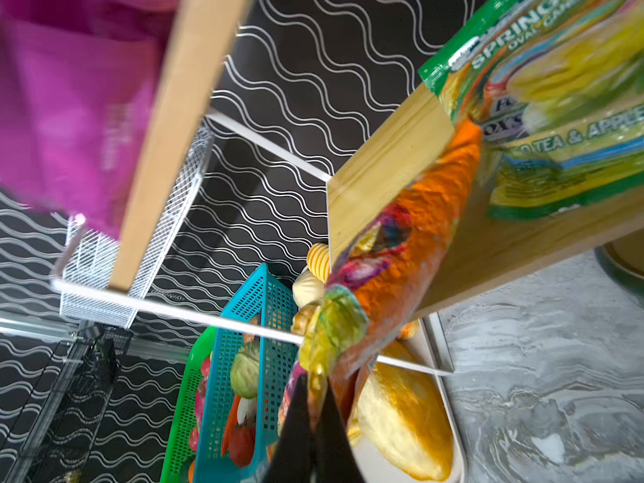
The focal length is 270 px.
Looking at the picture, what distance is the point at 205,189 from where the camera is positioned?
1.525 feet

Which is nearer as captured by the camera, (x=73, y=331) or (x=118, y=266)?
(x=118, y=266)

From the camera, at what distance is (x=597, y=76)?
11.9 cm

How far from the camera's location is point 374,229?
11.2 cm

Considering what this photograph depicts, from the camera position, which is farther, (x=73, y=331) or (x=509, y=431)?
(x=73, y=331)

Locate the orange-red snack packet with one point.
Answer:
(411, 259)

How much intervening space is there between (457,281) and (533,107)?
9.3 cm

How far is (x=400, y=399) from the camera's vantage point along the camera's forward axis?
0.288 m

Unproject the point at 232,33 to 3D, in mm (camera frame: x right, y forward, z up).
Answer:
(-21, 63, 47)

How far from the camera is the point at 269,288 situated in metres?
0.573

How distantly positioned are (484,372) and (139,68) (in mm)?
350

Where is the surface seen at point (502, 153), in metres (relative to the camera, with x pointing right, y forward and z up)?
(0.095, 0.144, 0.044)

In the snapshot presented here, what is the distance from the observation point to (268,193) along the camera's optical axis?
47.7 cm

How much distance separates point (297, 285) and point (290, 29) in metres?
0.403

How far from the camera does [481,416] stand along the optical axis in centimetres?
27.7

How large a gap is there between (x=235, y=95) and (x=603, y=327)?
0.447 meters

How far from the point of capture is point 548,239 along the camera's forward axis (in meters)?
0.139

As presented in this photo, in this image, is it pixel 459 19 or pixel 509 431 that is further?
pixel 459 19
